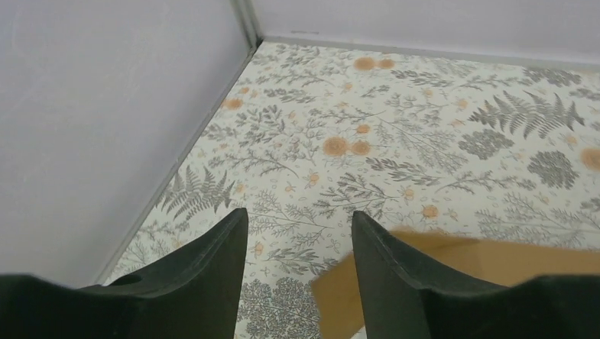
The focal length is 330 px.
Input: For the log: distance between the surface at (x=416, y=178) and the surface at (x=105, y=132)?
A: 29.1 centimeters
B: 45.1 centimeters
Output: B
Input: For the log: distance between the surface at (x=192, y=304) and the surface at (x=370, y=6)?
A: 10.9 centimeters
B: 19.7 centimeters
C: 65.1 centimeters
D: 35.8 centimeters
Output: C
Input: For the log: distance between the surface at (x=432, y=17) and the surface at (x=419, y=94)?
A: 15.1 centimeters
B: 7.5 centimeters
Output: A
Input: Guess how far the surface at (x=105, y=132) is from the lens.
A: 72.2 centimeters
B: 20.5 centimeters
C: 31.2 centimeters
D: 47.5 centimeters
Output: D
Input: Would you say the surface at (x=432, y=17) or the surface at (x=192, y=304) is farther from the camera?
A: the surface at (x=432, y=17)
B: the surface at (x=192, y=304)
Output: A
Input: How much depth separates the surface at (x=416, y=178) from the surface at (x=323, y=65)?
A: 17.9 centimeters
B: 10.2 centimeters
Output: A
